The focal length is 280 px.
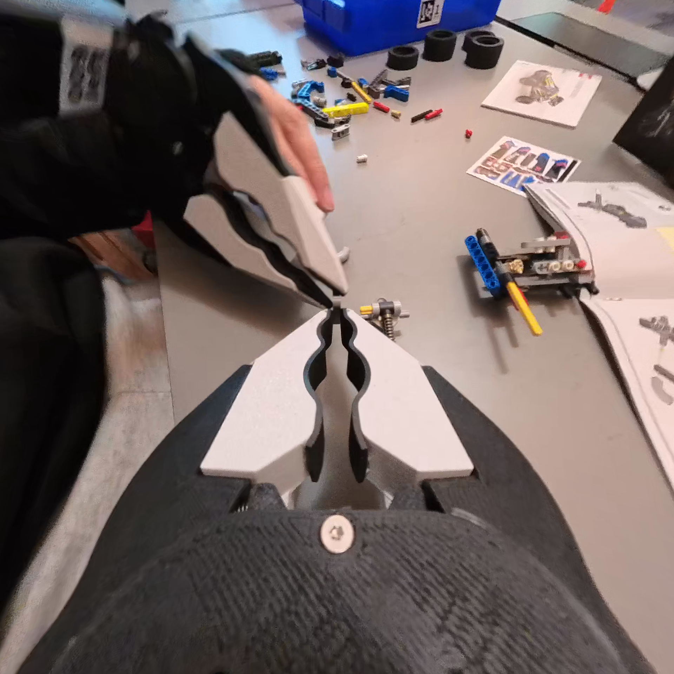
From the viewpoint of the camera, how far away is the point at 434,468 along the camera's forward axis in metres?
0.06

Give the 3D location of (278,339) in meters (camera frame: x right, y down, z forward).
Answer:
(-0.039, 0.002, 0.191)

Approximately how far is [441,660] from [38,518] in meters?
0.26

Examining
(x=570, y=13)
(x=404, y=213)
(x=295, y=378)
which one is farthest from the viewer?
(x=570, y=13)

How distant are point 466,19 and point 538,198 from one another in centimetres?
43.3

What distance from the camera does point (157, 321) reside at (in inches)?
11.22

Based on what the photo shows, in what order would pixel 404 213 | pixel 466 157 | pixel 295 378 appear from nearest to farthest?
pixel 295 378, pixel 404 213, pixel 466 157

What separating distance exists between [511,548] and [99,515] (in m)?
0.25

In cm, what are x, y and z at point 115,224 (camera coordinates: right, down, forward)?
(-22.3, -11.3, 28.5)

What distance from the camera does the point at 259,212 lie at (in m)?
0.19

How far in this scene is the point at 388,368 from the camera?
93mm

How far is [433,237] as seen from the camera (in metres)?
0.23

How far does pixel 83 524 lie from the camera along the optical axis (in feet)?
0.59

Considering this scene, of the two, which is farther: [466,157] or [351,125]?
[351,125]

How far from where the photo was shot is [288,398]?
0.269ft

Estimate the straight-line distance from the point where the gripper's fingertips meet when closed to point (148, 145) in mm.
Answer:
136

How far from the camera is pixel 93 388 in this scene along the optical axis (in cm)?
21.9

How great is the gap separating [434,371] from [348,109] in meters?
0.36

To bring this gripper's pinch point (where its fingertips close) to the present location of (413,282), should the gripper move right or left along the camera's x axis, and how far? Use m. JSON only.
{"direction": "right", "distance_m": 0.057}

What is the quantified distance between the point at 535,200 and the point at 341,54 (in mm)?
368

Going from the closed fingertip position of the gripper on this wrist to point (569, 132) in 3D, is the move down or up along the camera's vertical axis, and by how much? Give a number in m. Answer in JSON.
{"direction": "up", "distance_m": 0.206}

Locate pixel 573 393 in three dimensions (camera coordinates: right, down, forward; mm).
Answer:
(140, 33, 168)

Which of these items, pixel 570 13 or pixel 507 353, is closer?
pixel 507 353

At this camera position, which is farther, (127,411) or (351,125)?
(351,125)

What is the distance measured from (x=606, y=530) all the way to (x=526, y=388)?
7.2 centimetres

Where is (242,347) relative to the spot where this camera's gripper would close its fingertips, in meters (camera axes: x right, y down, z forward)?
(-0.063, 0.021, 0.036)

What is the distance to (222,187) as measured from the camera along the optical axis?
0.16 m
